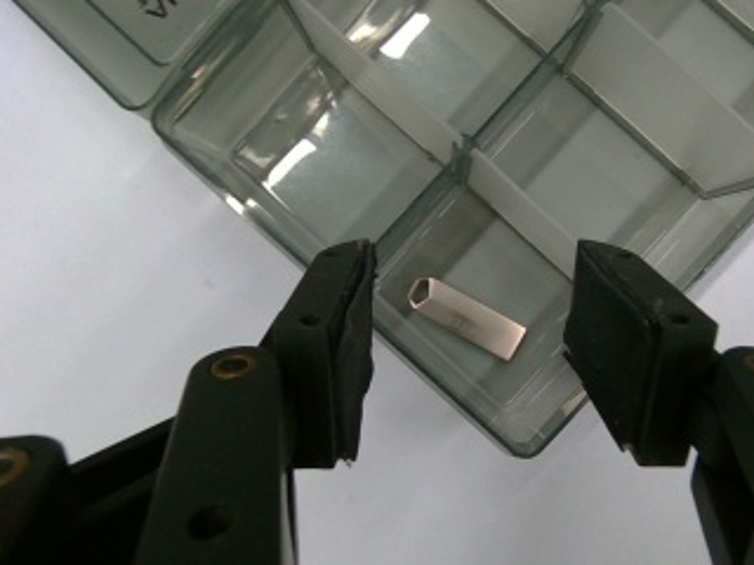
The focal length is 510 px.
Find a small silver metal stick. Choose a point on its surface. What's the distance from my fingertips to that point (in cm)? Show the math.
Where the fingertips would meet: pixel (484, 316), depth ≈ 11.4 cm
Small silver metal stick: pixel (467, 318), depth ≈ 16.5 cm
Forward = object depth − fingertip depth = 16.5 − 11.4 = 5.1 cm
Right of the fingertips ≈ -0.1 cm
Down from the fingertips ≈ 0.4 cm
Distance = √(forward² + right² + down²) = √(5.1² + (-0.1)² + 0.4²) = 5.1 cm
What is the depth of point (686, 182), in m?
0.163
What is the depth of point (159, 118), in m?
0.127
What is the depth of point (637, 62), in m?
0.133
